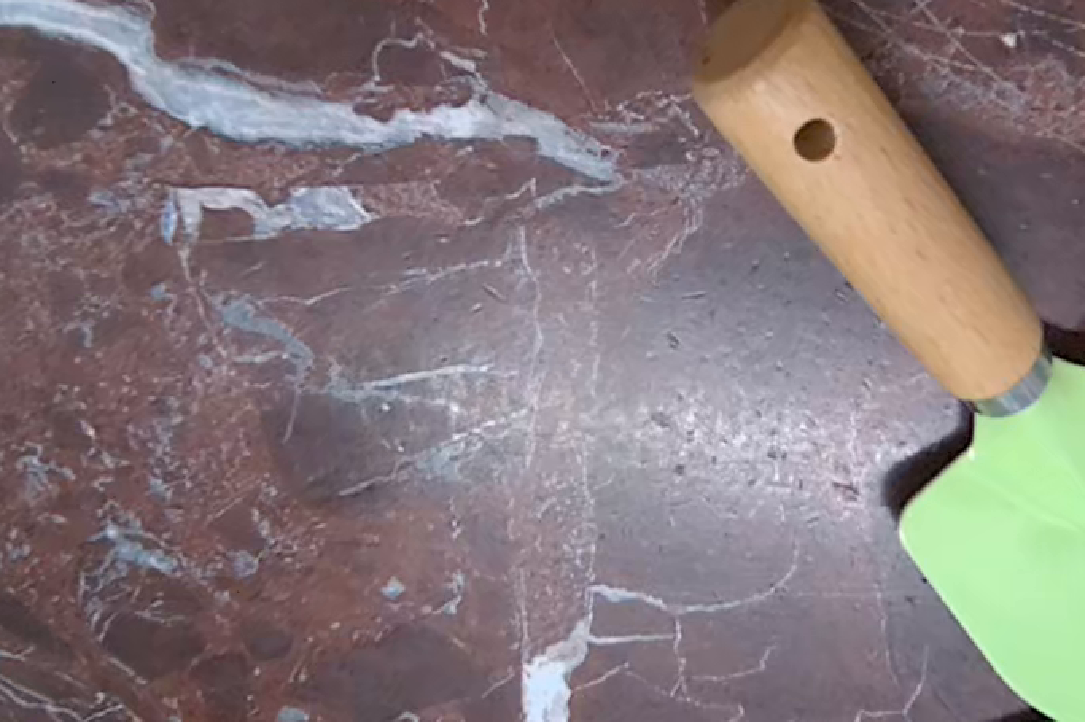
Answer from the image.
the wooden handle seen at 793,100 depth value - 154 mm
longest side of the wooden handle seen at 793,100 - 81 mm
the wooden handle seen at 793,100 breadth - 21 mm
